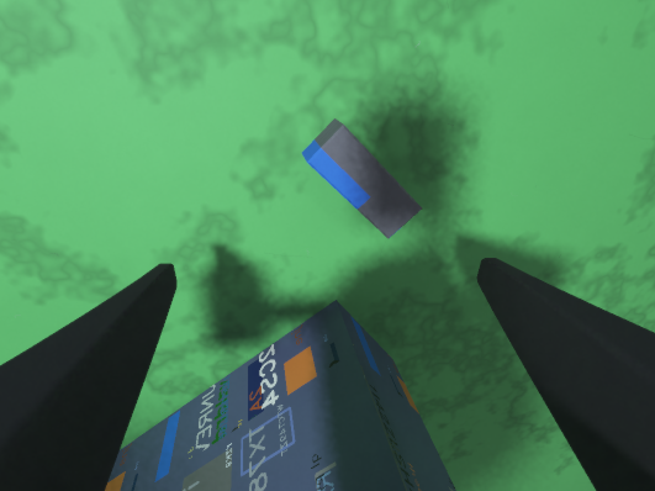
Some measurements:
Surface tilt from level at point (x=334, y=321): 90°
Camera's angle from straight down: 32°
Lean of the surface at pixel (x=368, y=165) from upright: 89°
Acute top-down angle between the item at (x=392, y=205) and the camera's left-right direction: 47°
